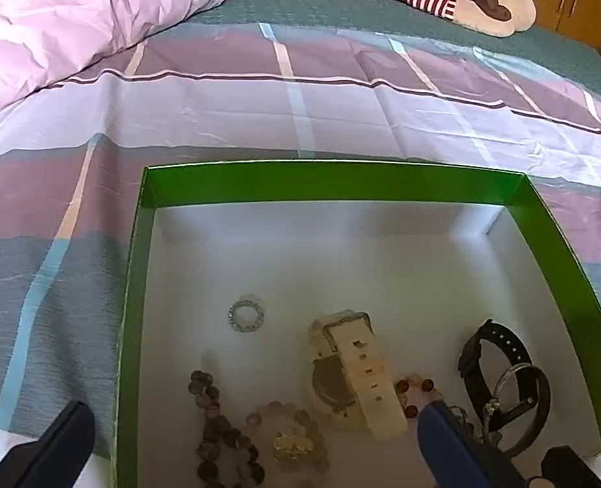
**How far off is the surface at x=162, y=414 from whoever took this picture? Answer in a sentence.**
I'd say 20.2 cm.

**how far away is the surface at x=125, y=177 from the camera in this shot
Tell me briefly.**
32.5 cm.

**Tell me the distance from the viewpoint to the surface at x=6, y=134. Answer in a sentence.**
The depth is 36.5 cm.

**Okay, how far behind the surface at x=317, y=464 does the surface at x=501, y=270 sit? Answer in a sentence.**
It's 11.0 cm farther away.

**Depth check: which is nearer the camera, the surface at x=65, y=288 or the surface at x=248, y=153? Answer in a sentence.**
The nearer one is the surface at x=65, y=288.

